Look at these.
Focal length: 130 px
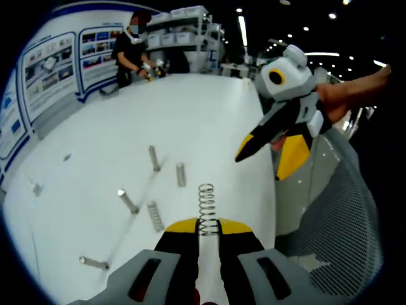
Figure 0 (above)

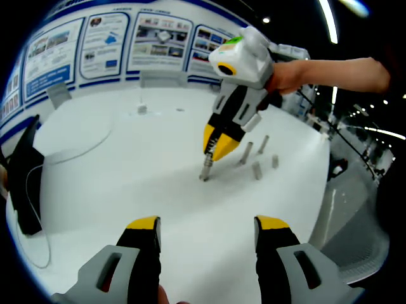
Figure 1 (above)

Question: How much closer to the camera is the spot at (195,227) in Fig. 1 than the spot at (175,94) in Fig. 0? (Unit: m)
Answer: 0.520

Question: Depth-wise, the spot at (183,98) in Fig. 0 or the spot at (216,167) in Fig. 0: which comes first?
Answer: spot at (216,167) in Fig. 0

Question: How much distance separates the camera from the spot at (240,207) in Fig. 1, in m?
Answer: 0.214

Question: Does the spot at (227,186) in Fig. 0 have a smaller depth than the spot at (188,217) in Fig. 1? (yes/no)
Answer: No.

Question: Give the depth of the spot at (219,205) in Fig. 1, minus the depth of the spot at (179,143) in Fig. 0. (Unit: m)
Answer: -0.136

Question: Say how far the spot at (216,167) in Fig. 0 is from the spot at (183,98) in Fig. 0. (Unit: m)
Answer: 0.488

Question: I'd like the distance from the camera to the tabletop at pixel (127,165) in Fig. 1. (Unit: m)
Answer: 0.235

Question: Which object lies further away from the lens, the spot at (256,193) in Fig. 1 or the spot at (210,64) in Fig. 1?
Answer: spot at (210,64) in Fig. 1

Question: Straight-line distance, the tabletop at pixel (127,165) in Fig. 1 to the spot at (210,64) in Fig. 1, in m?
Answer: 2.596

